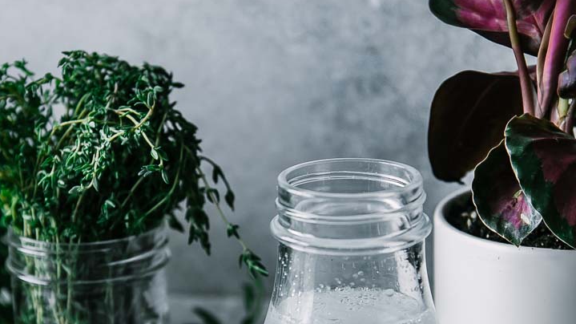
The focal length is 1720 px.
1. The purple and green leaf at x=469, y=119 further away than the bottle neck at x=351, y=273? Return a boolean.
true
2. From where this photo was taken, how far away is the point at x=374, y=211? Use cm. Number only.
72.6
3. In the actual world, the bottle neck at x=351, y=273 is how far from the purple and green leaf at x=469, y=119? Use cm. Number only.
15.5
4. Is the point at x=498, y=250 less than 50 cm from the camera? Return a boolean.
false
